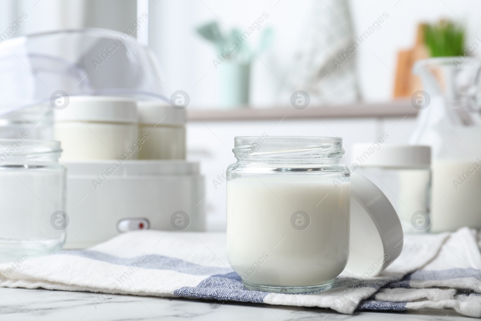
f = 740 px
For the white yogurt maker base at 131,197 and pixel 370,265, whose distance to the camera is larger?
The white yogurt maker base at 131,197.
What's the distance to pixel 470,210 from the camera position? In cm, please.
Around 67.2cm.
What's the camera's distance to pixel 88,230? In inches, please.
Around 23.7in.
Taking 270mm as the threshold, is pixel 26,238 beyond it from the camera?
Yes.
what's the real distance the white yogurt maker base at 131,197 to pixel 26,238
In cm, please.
Around 10.9cm.
